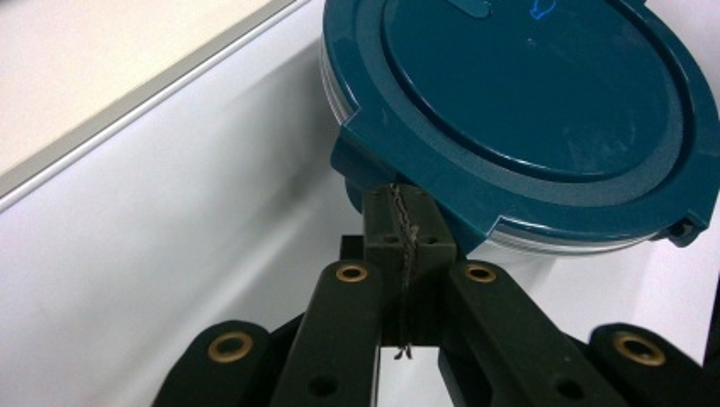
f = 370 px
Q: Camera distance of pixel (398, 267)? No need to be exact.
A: 0.08 m.
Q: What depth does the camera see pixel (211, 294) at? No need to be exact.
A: 0.14 m.
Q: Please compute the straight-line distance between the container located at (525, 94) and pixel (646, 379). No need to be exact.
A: 0.10 m.
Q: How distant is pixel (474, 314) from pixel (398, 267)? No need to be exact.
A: 0.02 m.
